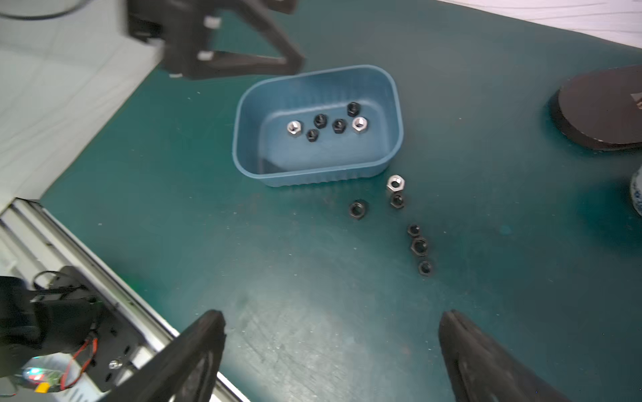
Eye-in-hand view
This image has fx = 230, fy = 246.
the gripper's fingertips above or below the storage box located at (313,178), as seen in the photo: Below.
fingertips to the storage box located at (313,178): 26.2 centimetres.
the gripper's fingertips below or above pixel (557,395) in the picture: Above.
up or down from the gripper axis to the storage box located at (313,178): Down.
